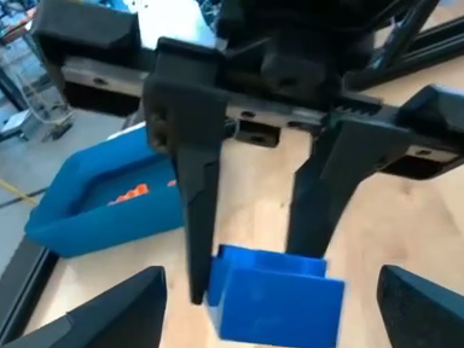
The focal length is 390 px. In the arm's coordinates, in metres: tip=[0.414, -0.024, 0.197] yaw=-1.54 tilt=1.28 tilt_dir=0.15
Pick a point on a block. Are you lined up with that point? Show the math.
Block: at (277, 300)
Spot straight below the gripper: (272, 289)
Gap right in the image ≈ 0.002 m
Gap up in the image ≈ -0.004 m
Image right, in the arm's axes = (cos(yaw), sin(yaw)) = (cos(-1.54), sin(-1.54)) = (0.031, -1.000)
Image up, in the arm's axes = (-sin(yaw), cos(yaw)) = (1.000, 0.031)
Move = gap right × image right + gap up × image up = 0.002 × (0.031, -1.000) + (-0.004) × (1.000, 0.031) = (-0.004, -0.002) m
New position = tip + move = (0.414, -0.024) + (-0.004, -0.002) = (0.410, -0.026) m
Distance to move = √((-0.004)² + (-0.002)²) = 0.004 m
Lined up (within 0.02 m)? 0.004 < 0.02, so yes
